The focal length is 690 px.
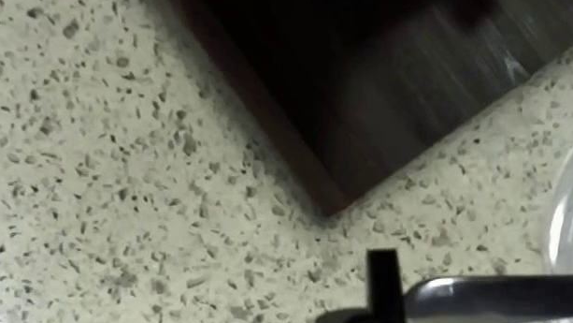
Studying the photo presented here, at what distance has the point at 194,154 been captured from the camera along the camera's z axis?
247mm

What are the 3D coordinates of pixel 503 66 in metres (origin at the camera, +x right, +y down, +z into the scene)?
(0.341, -0.151, 1.064)

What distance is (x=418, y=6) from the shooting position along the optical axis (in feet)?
3.598

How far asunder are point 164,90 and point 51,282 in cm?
7.8

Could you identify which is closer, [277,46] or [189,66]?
[189,66]

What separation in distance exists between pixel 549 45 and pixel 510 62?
0.065 m

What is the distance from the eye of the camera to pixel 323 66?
43.55 inches

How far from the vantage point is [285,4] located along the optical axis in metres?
1.124

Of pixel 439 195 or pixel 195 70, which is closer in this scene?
pixel 439 195

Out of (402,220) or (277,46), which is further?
(277,46)

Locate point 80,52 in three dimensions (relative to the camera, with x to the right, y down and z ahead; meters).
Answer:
(-0.071, -0.037, 0.259)

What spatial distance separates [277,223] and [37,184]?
0.283ft

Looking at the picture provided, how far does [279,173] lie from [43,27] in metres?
0.098

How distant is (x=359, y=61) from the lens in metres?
1.100

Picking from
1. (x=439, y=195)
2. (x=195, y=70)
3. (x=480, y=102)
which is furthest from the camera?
(x=480, y=102)

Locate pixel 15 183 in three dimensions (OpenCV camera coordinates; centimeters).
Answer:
(-9.5, 0.8, 25.8)

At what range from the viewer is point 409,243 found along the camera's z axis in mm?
230

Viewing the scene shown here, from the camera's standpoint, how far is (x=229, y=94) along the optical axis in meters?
0.256

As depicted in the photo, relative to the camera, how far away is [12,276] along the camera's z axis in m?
0.254

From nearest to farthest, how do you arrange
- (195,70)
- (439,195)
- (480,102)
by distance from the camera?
(439,195), (195,70), (480,102)

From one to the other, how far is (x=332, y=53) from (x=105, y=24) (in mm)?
868

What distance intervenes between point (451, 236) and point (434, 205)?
0.039 ft

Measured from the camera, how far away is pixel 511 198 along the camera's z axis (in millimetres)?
225
